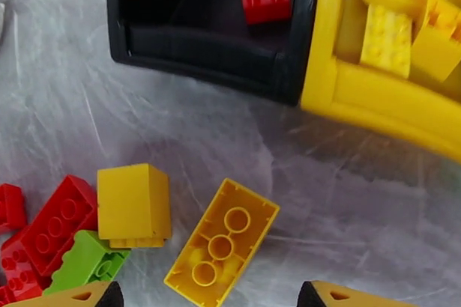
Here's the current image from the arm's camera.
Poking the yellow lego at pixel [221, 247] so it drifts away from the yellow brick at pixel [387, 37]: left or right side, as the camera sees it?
right
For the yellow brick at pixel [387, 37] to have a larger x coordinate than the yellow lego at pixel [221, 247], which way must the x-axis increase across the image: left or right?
right
